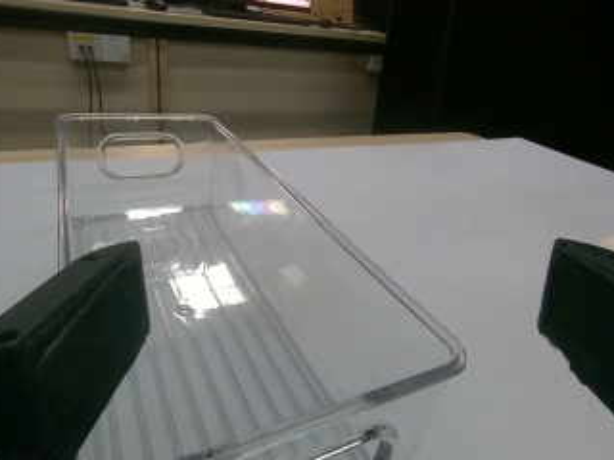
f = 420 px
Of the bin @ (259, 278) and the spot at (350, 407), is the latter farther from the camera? no
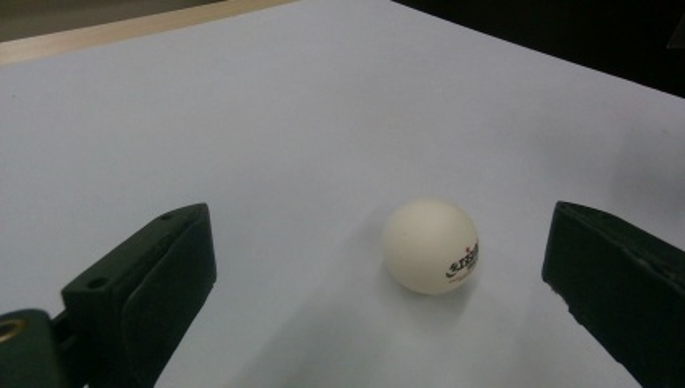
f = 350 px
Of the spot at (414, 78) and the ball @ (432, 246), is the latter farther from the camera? no
